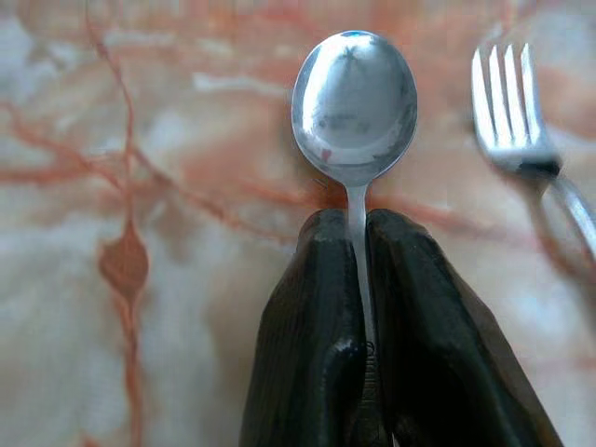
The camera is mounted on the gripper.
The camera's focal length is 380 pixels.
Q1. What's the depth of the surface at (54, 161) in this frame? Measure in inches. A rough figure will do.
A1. approximately 5in

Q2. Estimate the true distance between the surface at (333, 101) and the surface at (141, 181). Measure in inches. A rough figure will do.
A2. approximately 3in

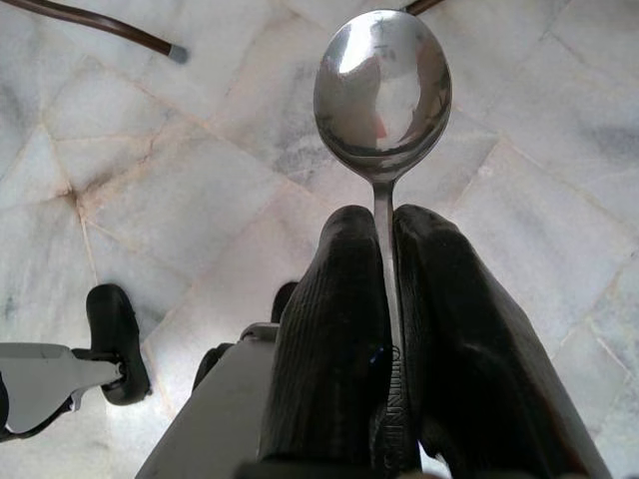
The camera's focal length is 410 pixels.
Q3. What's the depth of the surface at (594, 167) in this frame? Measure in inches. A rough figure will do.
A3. approximately 26in

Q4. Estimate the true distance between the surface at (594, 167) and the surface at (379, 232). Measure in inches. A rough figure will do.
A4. approximately 28in

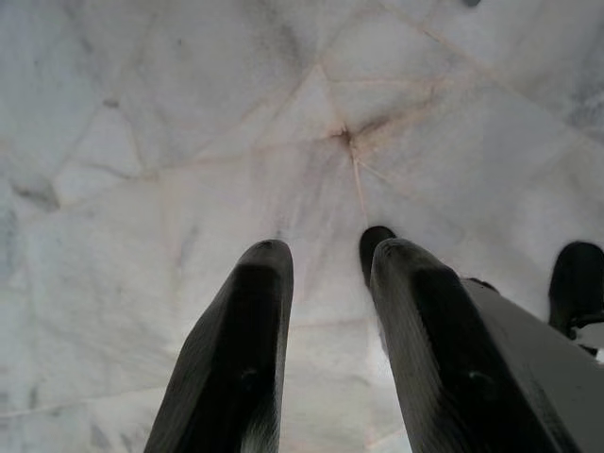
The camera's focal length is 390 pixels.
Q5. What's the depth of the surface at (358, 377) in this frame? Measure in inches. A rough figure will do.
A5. approximately 26in

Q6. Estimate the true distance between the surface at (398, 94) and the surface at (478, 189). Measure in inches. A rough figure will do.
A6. approximately 8in

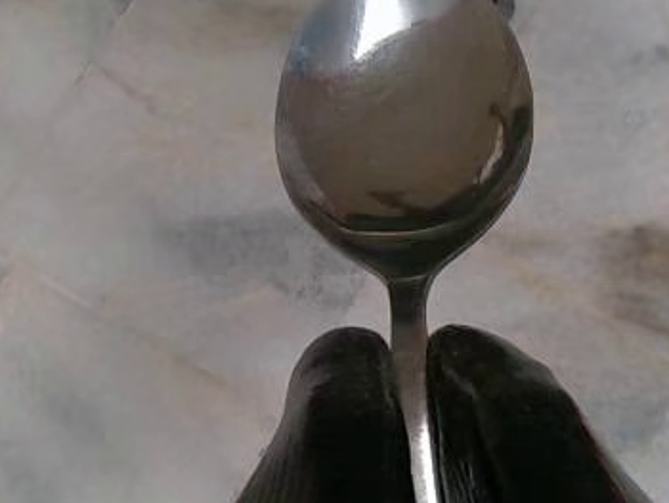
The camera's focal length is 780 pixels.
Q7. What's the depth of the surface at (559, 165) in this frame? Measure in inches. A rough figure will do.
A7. approximately 28in

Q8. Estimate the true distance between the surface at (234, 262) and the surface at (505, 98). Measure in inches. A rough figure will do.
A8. approximately 23in

